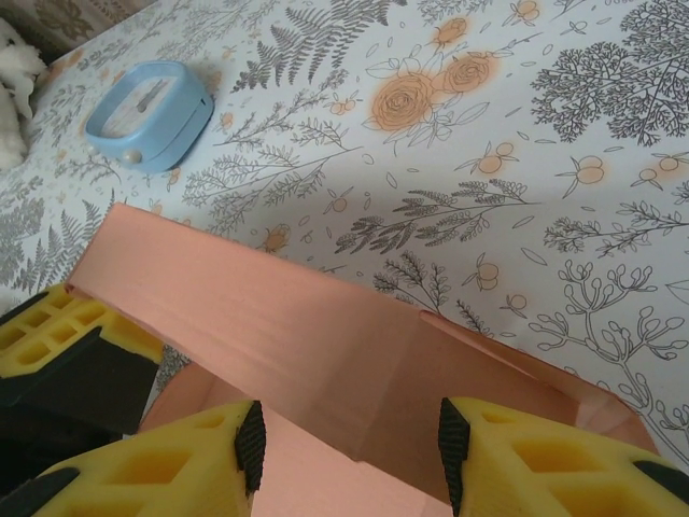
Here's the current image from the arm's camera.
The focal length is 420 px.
depth from camera for the spot at pixel x=420, y=229
I need it in m. 0.228
Measure how far the spot at pixel x=436, y=461 and the spot at pixel x=395, y=143 are from each other. I need it in m. 0.197
please estimate depth for the spot at pixel x=143, y=340
I need it in m. 0.179
